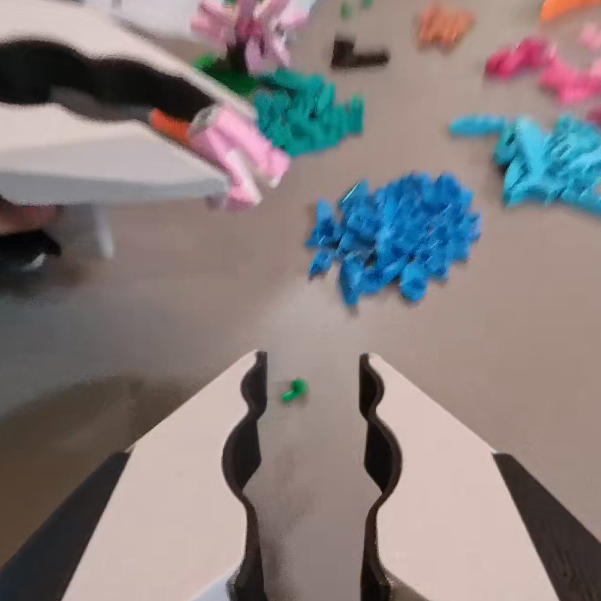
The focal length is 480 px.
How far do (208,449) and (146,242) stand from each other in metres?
0.187

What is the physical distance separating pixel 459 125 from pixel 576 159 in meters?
0.067

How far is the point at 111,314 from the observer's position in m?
0.230

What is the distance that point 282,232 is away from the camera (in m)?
0.261

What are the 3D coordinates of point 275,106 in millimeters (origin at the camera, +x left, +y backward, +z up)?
(14, -330, 111)

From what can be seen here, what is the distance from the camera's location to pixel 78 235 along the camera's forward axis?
0.182 m

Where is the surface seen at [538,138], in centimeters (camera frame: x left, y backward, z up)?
(-12.8, -27.9, 8.1)

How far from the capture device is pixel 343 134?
1.014ft

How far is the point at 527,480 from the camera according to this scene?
0.267 ft

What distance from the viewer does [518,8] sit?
0.410 m

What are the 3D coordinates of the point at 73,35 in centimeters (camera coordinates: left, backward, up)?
(6.8, -16.8, 7.5)

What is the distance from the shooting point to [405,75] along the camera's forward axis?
355 mm

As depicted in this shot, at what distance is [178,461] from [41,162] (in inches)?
3.78

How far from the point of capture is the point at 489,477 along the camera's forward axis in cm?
8.3

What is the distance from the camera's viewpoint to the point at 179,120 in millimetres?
171
